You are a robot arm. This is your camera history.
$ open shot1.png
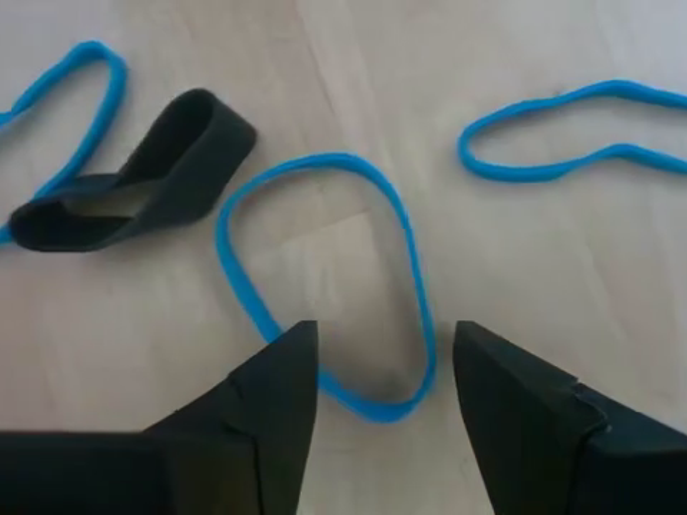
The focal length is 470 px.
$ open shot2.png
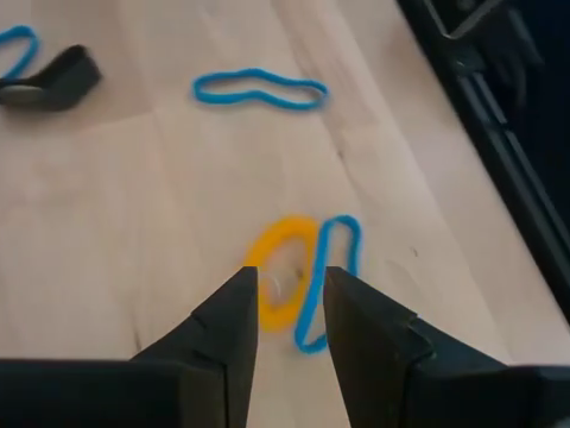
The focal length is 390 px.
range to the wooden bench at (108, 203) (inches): 7.5
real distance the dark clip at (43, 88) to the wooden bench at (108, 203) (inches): 2.5
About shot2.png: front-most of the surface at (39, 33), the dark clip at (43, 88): dark clip at (43, 88)
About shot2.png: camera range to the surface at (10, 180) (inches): 7.1
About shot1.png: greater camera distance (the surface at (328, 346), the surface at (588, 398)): surface at (328, 346)
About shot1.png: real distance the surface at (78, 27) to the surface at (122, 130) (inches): 1.3
